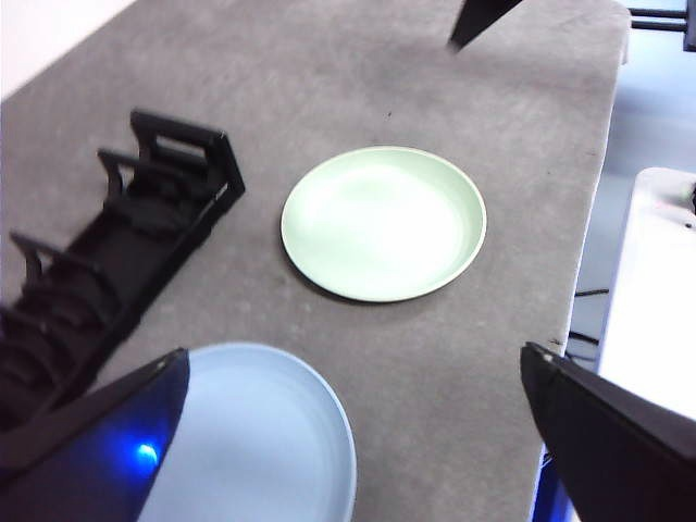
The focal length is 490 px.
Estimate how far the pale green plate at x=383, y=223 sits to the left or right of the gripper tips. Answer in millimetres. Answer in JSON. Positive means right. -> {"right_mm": 28}
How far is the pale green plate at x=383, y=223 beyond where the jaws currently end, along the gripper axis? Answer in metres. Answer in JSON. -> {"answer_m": 0.373}
